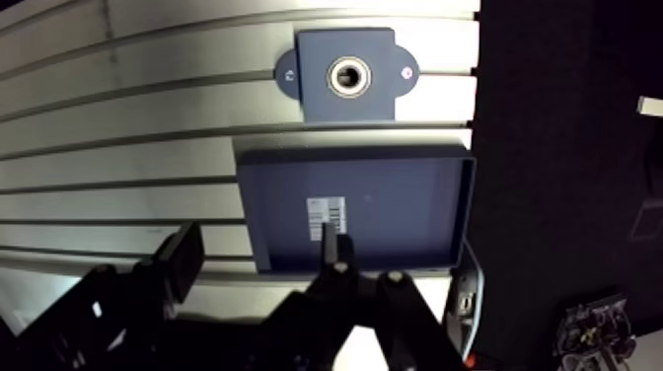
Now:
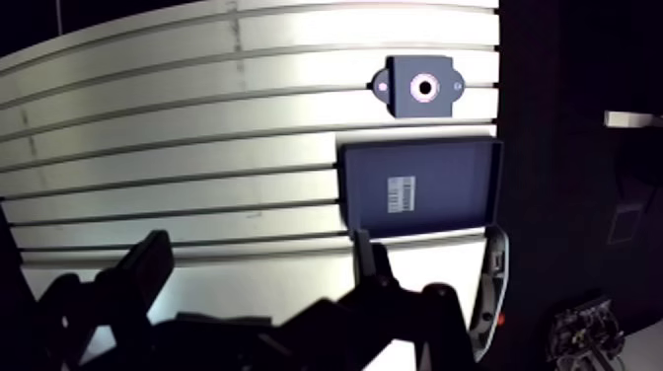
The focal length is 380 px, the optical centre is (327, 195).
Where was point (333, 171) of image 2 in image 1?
[235, 185]
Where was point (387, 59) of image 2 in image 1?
[295, 35]
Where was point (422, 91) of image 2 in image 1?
[346, 82]
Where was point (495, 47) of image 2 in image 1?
[475, 15]
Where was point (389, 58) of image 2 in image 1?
[296, 34]
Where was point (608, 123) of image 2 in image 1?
[641, 111]
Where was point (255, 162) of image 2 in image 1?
[143, 172]
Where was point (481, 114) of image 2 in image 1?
[448, 115]
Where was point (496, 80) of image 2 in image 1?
[475, 64]
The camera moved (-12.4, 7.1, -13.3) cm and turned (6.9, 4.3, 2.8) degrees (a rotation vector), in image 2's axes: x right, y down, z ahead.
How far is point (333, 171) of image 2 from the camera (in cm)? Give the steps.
Match in image 1: (235, 185)
Lens distortion: small
Without the rotation = (235, 185) rotated by (-6.9, -4.3, -2.8) degrees = (204, 237)
Disparity in x = 204 - 333 = -129 px
Pixels from centre = 204 - 327 = -123 px
Depth = (focal length · move right - pixels from centre · move ahead) / disparity = (380 · (-12.4) - (-123) · (-13.3)) / (-129) = (-4712 - 1635.9) / (-129) = -6347.9 / (-129) = 49.2 cm
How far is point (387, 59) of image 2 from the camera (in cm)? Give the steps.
Match in image 1: (295, 35)
Lens distortion: too large to triangulate
Depth by eye ≈ 42.8 cm
